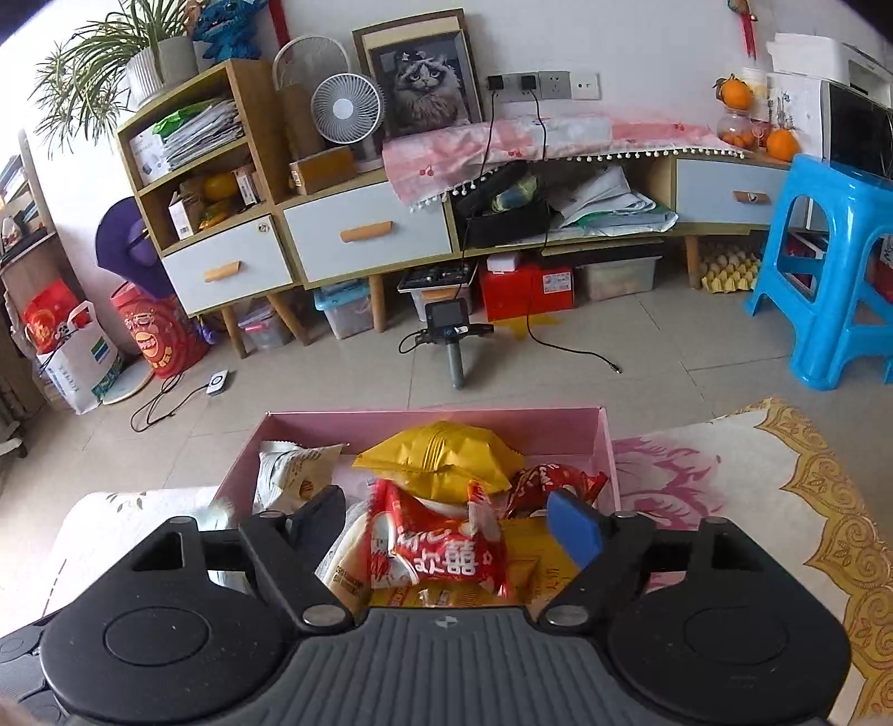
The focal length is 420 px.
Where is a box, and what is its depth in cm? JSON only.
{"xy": [606, 442], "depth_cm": 22.6}
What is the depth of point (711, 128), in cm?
83.9
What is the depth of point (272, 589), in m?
0.063
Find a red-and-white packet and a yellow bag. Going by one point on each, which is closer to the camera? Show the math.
Red-and-white packet: at (441, 550), depth ~ 15.7 cm
Yellow bag: at (441, 453), depth ~ 19.0 cm
Depths: 15.7 < 19.0
Closer: red-and-white packet
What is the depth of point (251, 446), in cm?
27.8
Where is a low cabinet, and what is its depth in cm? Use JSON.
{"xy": [363, 235], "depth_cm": 86.6}
